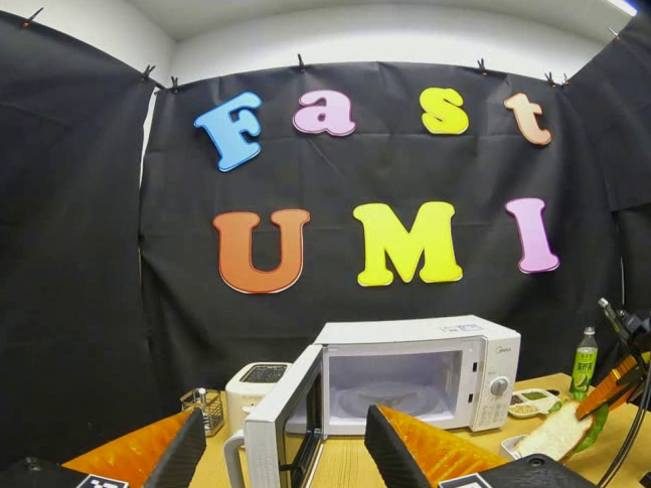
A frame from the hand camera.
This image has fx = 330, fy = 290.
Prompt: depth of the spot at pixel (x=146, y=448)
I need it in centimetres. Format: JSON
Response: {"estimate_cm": 8.1}

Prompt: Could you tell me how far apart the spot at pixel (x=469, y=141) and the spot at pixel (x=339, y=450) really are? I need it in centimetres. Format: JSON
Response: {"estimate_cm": 112.2}

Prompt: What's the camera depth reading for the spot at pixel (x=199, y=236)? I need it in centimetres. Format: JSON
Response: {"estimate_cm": 98.6}

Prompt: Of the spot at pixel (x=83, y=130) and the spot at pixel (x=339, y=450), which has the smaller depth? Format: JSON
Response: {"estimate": "spot at pixel (x=339, y=450)"}

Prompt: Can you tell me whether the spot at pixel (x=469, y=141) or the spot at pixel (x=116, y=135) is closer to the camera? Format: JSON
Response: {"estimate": "spot at pixel (x=116, y=135)"}

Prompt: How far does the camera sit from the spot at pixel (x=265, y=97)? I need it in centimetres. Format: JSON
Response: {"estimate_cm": 110.0}

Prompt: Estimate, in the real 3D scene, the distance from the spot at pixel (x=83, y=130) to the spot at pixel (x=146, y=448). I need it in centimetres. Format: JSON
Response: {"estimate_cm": 106.2}

